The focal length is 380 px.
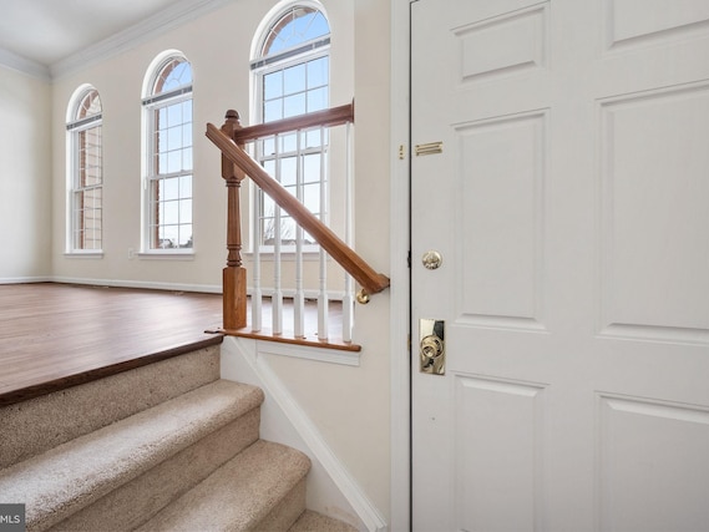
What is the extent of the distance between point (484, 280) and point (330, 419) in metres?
0.82

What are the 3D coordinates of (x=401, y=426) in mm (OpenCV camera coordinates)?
(170, 584, 1397)

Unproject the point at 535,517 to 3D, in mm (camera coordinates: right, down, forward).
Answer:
(570, 796, 1235)

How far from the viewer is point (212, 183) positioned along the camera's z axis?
4106mm

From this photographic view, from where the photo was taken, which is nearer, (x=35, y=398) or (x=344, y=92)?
(x=35, y=398)

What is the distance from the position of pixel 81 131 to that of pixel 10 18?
1.42m

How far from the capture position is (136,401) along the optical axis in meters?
1.38

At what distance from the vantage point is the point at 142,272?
4.68m

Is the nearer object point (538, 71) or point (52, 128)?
point (538, 71)

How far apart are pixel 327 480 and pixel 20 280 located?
6016 millimetres

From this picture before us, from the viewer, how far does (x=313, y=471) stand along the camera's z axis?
61.8 inches

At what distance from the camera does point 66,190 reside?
5.41 m

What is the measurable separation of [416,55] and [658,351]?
1173mm

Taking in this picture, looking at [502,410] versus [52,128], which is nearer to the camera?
[502,410]

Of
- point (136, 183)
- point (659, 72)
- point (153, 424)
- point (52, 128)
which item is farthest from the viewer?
point (52, 128)

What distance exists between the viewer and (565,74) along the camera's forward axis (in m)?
1.15

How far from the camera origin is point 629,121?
3.62 feet

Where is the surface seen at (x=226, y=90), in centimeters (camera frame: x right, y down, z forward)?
(-138, -188, 402)

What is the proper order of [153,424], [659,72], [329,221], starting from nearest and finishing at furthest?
1. [659,72]
2. [153,424]
3. [329,221]

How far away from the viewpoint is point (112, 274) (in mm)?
4946

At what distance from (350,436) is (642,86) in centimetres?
148

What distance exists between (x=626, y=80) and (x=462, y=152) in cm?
46

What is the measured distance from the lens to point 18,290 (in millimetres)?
4355
